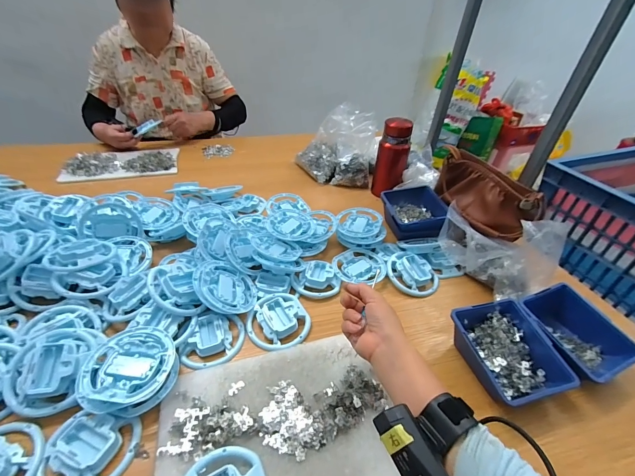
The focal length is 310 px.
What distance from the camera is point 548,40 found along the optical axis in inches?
64.58

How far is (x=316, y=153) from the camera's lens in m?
0.92

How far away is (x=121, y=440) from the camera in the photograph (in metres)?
0.36

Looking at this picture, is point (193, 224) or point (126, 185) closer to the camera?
point (193, 224)

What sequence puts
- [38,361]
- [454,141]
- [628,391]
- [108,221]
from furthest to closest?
[454,141] > [108,221] > [628,391] > [38,361]

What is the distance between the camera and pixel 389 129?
30.18 inches

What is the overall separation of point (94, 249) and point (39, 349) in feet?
0.60

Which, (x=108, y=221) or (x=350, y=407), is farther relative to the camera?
(x=108, y=221)

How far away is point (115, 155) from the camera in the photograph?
92.0 centimetres

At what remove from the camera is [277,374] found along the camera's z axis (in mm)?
437

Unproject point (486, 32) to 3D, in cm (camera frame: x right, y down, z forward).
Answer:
(105.4, -128.2, 190.9)

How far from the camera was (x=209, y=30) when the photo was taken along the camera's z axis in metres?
1.59

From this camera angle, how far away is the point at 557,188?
812mm

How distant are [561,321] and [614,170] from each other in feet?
2.93

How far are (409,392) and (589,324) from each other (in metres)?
0.39

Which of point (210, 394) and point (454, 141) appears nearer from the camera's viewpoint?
point (210, 394)

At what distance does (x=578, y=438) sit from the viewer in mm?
395

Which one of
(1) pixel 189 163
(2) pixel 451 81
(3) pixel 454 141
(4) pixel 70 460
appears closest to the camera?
(4) pixel 70 460

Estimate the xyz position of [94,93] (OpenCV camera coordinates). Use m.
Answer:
(-0.781, -0.508, 1.072)

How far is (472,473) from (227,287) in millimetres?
404

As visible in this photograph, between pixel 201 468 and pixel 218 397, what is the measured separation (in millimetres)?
80

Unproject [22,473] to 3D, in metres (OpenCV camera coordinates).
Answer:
(-0.321, 0.256, 0.333)

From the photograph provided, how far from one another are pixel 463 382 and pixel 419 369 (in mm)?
179
